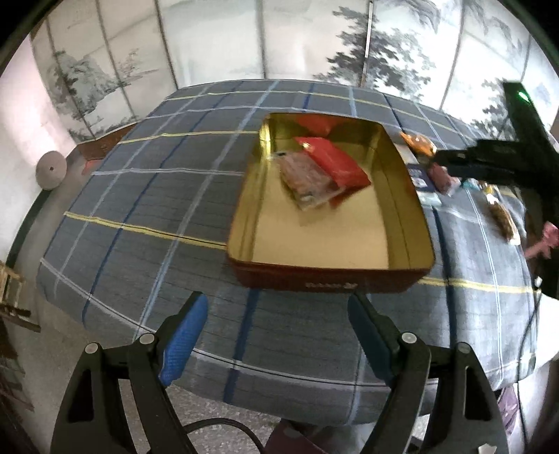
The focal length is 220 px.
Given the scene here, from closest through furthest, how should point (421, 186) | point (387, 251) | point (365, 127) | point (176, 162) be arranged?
1. point (387, 251)
2. point (421, 186)
3. point (365, 127)
4. point (176, 162)

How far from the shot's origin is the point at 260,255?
0.211m

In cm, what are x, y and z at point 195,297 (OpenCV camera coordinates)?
(-4.0, 2.9, 9.7)

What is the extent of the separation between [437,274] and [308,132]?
0.260 meters

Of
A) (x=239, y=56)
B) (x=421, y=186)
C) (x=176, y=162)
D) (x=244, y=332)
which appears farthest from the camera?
(x=239, y=56)

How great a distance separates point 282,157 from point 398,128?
279 millimetres

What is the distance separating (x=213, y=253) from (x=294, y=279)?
0.095 m

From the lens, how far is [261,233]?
225mm

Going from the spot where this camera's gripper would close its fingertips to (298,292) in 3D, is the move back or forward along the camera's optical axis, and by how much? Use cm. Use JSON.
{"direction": "forward", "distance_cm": 6.0}

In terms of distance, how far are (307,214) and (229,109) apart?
33.3cm

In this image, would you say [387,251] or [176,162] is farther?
[176,162]

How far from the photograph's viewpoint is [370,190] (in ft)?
0.832

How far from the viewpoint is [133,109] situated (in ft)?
3.402

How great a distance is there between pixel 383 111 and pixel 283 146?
0.293 metres

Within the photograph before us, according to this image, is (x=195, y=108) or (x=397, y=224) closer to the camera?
(x=397, y=224)

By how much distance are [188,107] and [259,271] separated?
0.494m

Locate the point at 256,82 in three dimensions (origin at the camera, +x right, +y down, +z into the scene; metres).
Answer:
(-0.065, -0.447, 0.499)

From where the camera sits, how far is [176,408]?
56.8 centimetres

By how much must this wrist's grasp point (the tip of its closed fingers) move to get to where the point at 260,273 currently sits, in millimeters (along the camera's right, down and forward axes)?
(-13, -9, 29)

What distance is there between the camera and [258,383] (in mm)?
148

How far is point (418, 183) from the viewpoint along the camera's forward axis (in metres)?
0.237

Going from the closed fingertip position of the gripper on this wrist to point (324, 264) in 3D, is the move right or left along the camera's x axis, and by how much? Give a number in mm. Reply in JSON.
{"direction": "right", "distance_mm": 45}

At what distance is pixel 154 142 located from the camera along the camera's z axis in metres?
0.353

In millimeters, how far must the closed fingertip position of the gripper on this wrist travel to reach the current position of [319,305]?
69

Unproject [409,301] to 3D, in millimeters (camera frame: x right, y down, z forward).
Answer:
(128, 62, 177)

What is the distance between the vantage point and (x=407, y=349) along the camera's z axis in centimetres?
6.3

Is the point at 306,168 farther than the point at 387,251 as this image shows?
Yes
